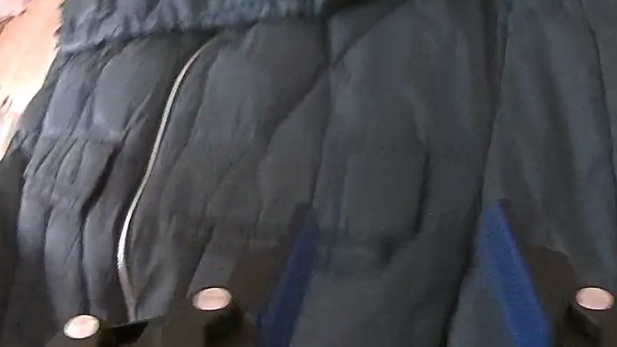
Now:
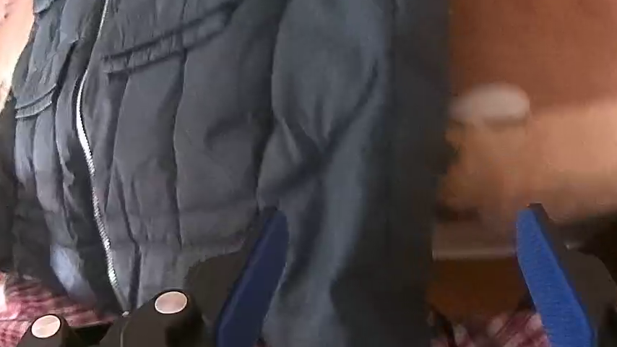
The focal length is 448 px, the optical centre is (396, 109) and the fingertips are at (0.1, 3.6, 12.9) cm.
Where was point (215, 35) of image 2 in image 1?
[364, 270]
